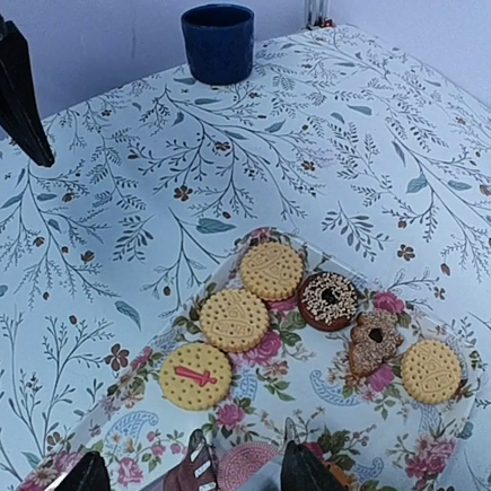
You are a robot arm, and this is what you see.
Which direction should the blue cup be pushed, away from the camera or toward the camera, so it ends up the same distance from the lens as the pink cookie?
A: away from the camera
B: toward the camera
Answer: B
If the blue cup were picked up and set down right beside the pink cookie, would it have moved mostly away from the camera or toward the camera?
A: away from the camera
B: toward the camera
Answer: B
